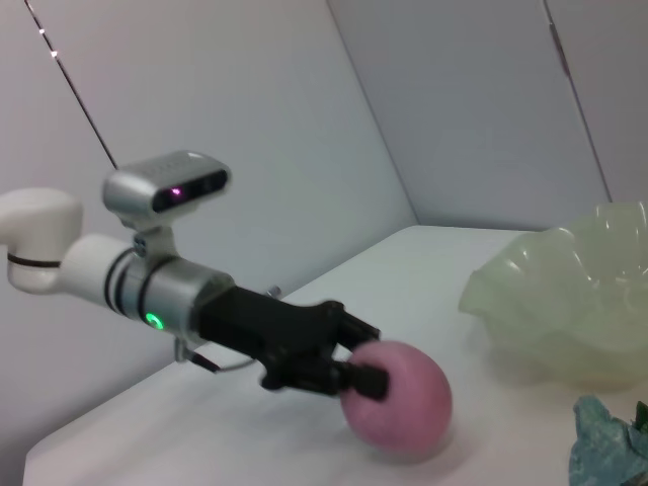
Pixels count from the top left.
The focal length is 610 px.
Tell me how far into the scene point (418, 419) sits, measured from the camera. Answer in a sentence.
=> The camera is separated from point (418, 419) by 37.9cm.
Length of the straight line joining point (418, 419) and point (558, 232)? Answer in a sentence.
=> Point (558, 232) lies at a distance from point (418, 419) of about 23.9cm.
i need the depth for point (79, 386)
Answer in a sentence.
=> The estimated depth of point (79, 386) from the camera is 78.7cm.
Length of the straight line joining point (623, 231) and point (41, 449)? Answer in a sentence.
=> Taking depth into account, point (623, 231) and point (41, 449) are 66.4cm apart.
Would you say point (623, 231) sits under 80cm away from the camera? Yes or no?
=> yes
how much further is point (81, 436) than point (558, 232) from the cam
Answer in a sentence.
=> Point (81, 436) is more remote from the camera than point (558, 232) by 17.1cm.
